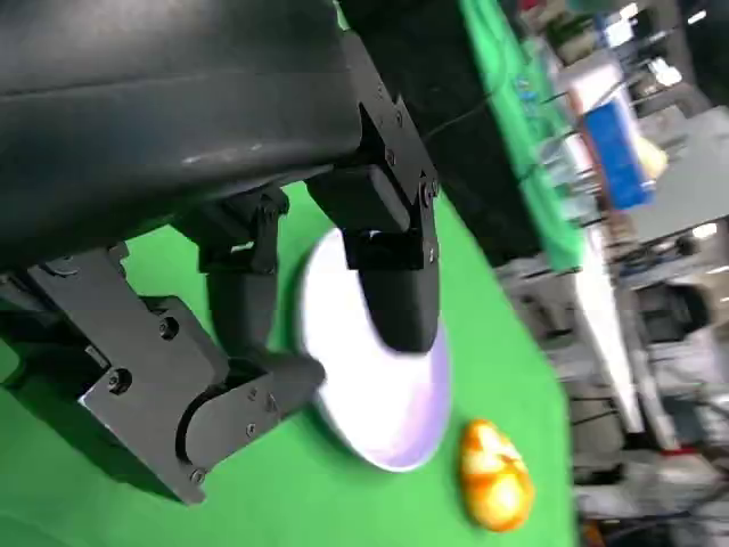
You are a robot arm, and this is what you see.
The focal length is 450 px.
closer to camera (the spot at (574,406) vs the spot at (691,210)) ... the spot at (691,210)
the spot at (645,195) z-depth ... 97.0 cm
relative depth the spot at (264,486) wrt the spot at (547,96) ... -92.1 cm
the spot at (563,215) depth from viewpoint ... 96.6 cm
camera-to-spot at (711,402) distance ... 202.7 cm
